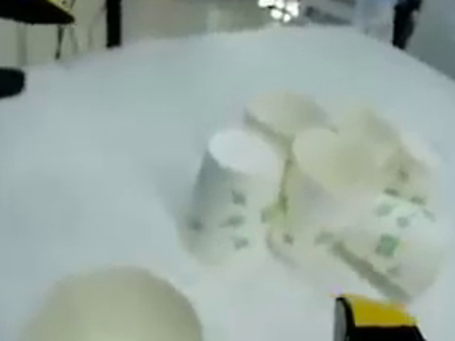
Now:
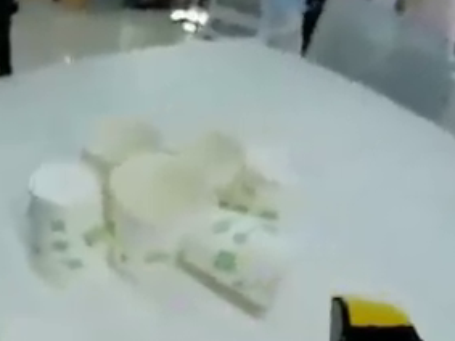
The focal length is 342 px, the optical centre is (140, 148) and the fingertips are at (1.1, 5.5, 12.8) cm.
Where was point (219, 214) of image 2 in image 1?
[381, 197]
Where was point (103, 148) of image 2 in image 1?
[271, 118]
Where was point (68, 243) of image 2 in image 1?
[244, 218]
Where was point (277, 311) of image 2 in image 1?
[425, 302]
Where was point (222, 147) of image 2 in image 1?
[373, 128]
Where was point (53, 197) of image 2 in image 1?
[237, 166]
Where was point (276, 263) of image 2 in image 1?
[433, 251]
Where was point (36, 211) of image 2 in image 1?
[209, 182]
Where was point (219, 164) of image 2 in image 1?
[377, 145]
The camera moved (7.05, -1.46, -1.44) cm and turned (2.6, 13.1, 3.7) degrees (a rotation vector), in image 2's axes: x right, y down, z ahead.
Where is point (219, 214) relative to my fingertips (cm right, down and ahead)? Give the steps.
Same point in image 1: (381, 197)
Lens distortion: too large to triangulate
Depth ≈ 26.2 cm
Right of the camera ≈ 6.2 cm
Down from the camera ≈ 5.3 cm
From the fingertips = (right, down, depth) − fingertips = (6.2, 5.3, 26.2) − (1.1, 5.5, 12.8) = (5.1, -0.2, 13.4) cm
Between the fingers? no
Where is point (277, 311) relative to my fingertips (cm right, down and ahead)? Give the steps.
Same point in image 1: (425, 302)
Lens distortion: too large to triangulate
Depth ≈ 24.4 cm
Right of the camera ≈ 11.3 cm
Down from the camera ≈ 13.5 cm
From the fingertips = (right, down, depth) − fingertips = (11.3, 13.5, 24.4) − (1.1, 5.5, 12.8) = (10.2, 8.0, 11.6) cm
Between the fingers? no
